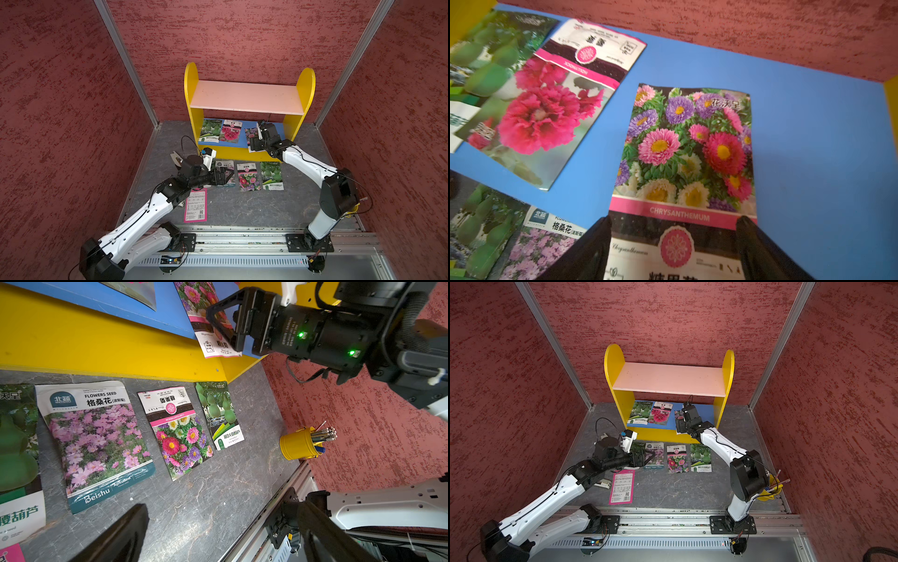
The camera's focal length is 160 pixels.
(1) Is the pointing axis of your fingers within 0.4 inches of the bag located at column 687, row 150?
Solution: no
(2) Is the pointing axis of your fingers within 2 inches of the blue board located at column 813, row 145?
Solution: no
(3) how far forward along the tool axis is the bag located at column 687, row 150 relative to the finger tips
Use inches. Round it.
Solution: roughly 2 inches
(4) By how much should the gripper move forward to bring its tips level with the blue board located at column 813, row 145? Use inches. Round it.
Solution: roughly 2 inches
